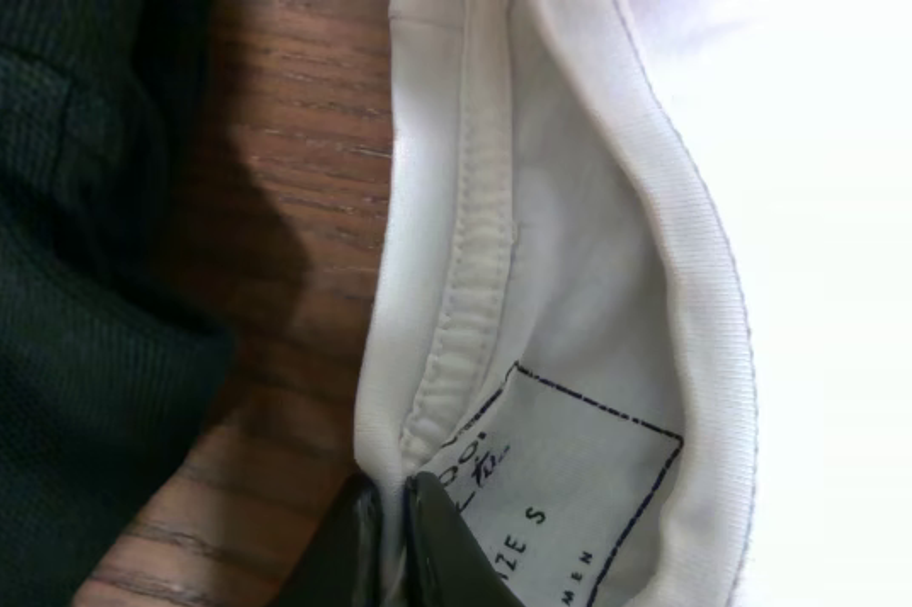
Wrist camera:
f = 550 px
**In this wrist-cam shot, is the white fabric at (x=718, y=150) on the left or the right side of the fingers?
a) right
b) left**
a) right

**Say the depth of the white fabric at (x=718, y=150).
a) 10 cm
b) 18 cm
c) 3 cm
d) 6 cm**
a) 10 cm

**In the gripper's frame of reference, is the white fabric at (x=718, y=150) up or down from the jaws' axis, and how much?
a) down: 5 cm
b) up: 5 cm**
b) up: 5 cm

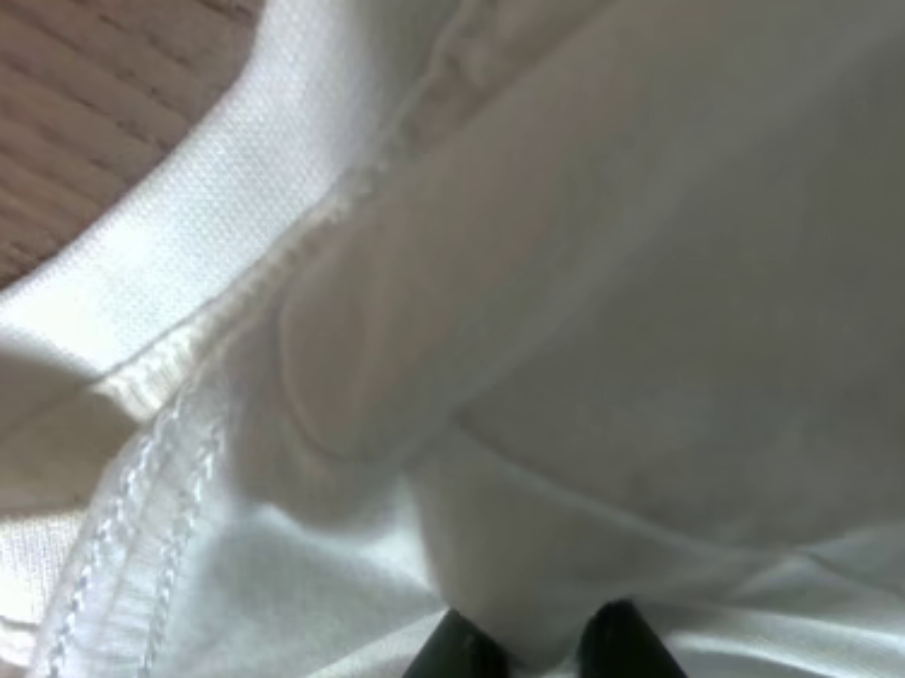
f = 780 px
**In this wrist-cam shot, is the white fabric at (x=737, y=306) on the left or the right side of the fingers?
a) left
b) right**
b) right

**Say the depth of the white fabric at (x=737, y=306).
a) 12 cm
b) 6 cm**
b) 6 cm

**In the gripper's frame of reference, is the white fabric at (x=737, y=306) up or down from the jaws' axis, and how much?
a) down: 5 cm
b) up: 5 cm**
b) up: 5 cm

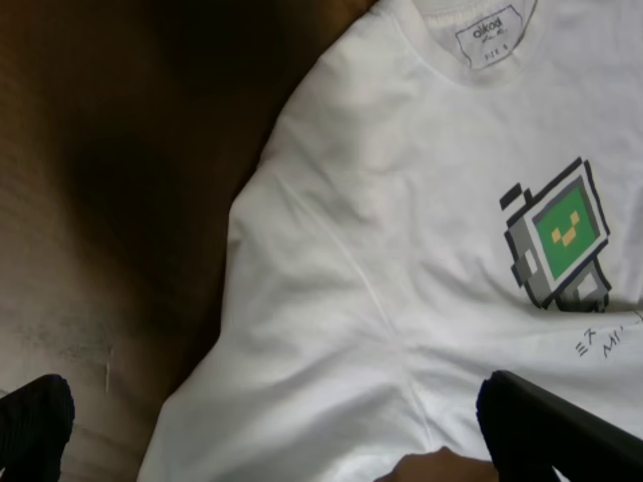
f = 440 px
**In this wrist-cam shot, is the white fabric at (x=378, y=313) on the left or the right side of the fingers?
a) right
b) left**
a) right

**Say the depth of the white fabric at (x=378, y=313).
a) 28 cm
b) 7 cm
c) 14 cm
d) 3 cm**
a) 28 cm

